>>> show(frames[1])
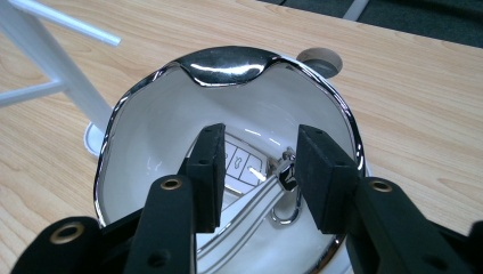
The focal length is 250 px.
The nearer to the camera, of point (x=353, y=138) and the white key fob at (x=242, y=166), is point (x=353, y=138).
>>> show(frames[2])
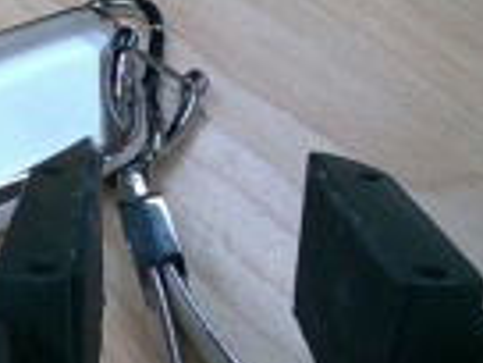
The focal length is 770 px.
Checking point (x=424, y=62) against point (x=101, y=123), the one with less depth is point (x=101, y=123).
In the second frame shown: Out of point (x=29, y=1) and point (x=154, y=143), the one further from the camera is point (x=29, y=1).
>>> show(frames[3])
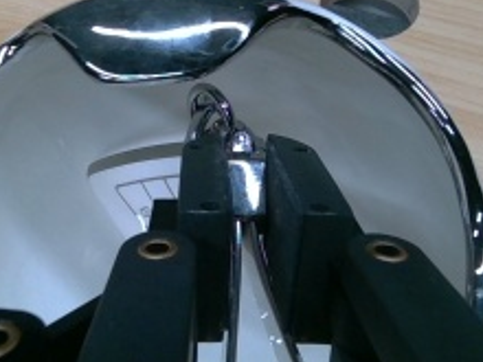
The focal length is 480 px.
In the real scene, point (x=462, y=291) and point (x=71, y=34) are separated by 88 millimetres, point to point.
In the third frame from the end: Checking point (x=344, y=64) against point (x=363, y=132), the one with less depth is point (x=363, y=132).
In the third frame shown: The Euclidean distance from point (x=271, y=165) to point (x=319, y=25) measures 32 millimetres.
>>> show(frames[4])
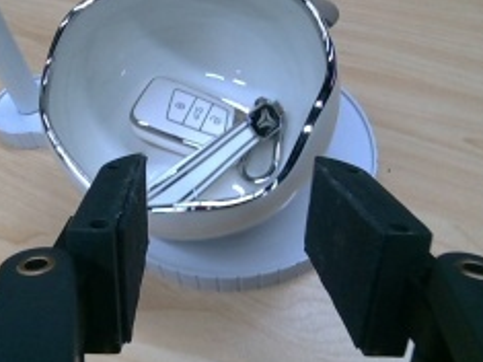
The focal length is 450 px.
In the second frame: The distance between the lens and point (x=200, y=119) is 167 millimetres.
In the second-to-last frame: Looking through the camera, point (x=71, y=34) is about 92 millimetres away.
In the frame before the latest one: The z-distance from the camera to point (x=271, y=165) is 101 millimetres.
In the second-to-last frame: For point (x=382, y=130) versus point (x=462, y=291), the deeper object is point (x=382, y=130).
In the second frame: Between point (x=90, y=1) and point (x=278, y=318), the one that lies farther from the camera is point (x=90, y=1).
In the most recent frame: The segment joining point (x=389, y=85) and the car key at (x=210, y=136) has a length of 141 millimetres.
